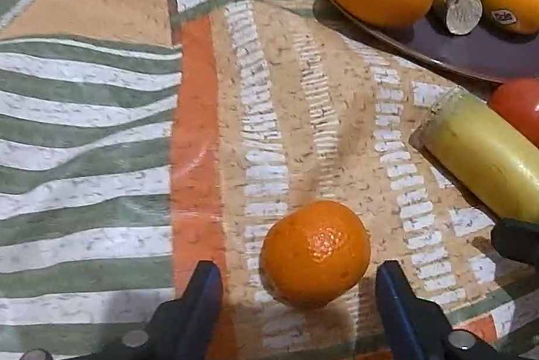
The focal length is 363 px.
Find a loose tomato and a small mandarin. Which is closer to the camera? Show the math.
Loose tomato: at (528, 110), depth ≈ 15.2 cm
Small mandarin: at (314, 252), depth ≈ 11.1 cm
Compare the depths: 11.1 < 15.2
Closer to the camera: small mandarin
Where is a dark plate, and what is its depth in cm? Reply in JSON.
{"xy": [465, 53], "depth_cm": 21.1}
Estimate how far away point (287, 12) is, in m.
0.189
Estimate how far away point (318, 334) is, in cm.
11.9
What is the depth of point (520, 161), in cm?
13.6
